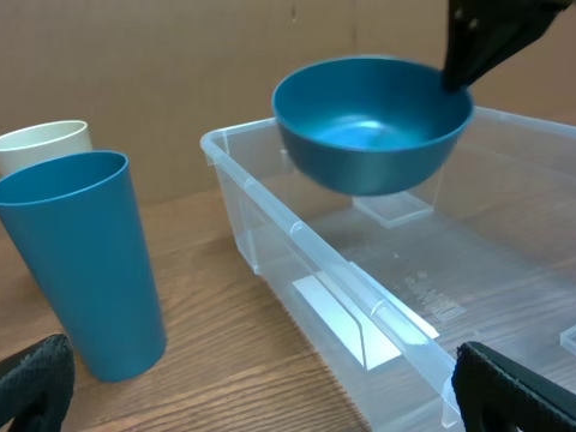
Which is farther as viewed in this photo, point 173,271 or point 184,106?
point 184,106

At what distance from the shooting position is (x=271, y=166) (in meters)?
0.477

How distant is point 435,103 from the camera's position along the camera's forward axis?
0.371m

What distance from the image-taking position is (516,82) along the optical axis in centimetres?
77.5

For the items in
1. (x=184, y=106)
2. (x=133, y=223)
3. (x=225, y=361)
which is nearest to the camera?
(x=133, y=223)

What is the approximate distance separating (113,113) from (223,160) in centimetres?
26.3

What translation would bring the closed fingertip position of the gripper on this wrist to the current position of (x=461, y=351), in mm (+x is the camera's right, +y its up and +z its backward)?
(48, 1, -2)

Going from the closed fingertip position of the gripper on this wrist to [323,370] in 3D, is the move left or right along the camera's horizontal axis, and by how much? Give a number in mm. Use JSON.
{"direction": "right", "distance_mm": 33}

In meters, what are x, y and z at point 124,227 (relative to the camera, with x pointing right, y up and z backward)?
(-0.111, -0.008, -0.257)

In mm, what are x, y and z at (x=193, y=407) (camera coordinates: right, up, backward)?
(-69, -140, -280)

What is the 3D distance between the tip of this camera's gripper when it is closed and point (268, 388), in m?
0.218

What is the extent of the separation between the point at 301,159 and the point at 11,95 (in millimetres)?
397

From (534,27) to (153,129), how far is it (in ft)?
1.489

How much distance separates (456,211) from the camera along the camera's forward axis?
468 mm

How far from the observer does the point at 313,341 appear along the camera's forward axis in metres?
0.320

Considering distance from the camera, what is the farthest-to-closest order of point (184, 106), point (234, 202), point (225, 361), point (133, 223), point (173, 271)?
point (184, 106) > point (173, 271) > point (234, 202) > point (225, 361) > point (133, 223)

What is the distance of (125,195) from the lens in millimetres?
255

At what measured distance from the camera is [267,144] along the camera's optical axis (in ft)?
1.523

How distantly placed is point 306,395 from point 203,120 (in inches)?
16.57

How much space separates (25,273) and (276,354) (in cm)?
33.9

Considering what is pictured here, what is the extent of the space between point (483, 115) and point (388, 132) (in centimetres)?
9.8

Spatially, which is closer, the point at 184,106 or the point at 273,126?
the point at 273,126

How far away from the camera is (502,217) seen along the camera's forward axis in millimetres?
413

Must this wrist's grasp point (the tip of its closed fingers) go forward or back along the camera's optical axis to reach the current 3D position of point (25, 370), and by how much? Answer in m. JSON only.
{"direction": "back", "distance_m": 0.021}

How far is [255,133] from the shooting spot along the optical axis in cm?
45.3

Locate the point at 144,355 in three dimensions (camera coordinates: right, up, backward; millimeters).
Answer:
(-115, -112, -306)
